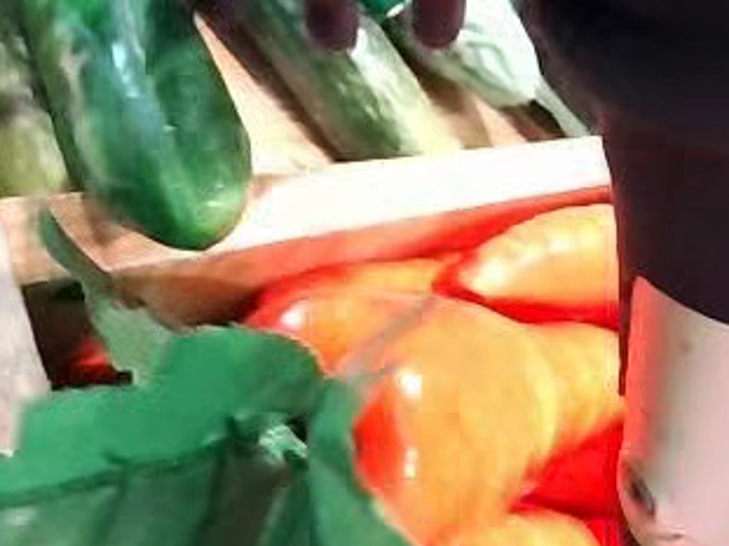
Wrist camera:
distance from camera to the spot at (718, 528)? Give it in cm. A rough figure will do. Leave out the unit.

8

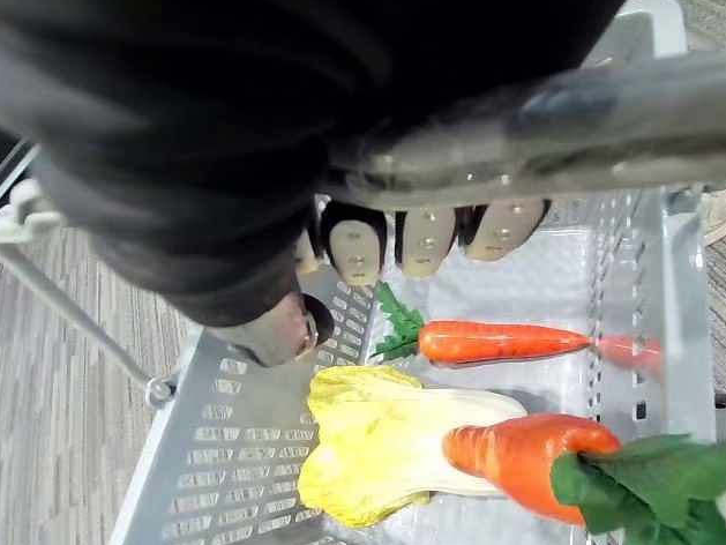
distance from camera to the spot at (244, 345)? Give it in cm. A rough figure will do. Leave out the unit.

10

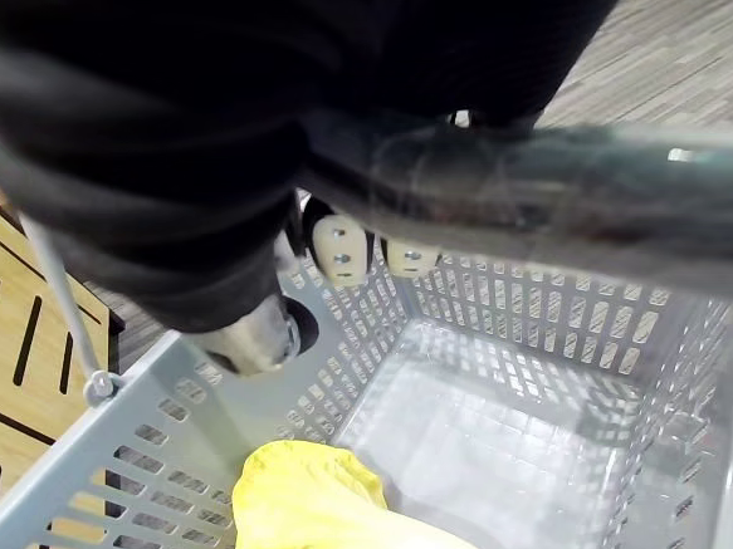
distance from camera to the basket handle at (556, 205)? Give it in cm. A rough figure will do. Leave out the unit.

5

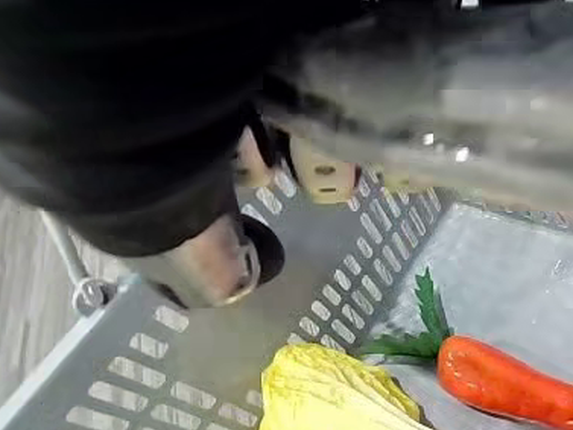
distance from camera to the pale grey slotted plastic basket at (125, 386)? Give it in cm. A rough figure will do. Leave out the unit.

23

